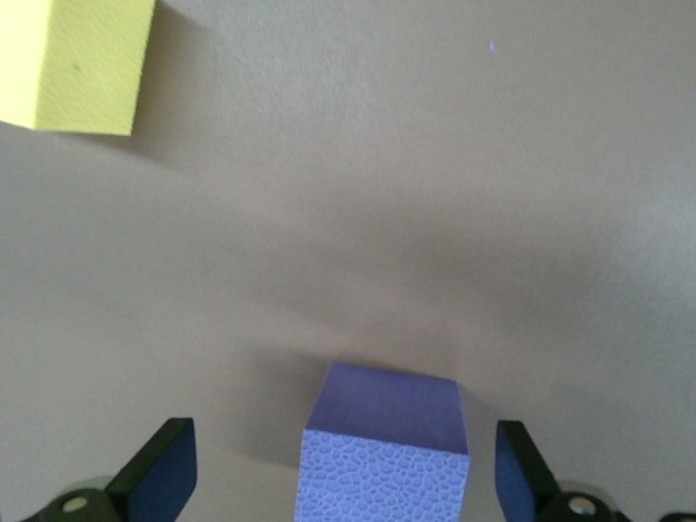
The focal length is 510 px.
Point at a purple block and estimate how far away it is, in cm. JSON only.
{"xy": [384, 456], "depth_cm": 18.1}
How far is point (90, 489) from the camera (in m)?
0.11
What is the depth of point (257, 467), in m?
0.25
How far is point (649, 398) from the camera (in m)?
0.23
